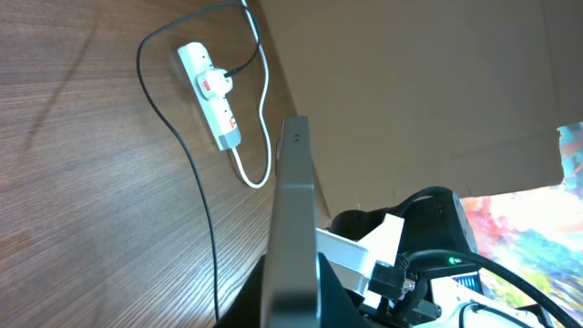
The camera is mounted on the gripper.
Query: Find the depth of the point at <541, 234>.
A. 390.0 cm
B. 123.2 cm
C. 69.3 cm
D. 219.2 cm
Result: D
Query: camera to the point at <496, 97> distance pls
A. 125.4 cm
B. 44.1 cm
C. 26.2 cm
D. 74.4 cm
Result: D
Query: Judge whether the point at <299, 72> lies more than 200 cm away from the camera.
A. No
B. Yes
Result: A
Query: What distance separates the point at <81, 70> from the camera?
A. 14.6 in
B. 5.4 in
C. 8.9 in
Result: A
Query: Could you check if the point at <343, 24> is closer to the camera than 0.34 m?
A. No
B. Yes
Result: A
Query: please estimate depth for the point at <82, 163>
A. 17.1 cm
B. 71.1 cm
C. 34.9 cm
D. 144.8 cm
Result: C
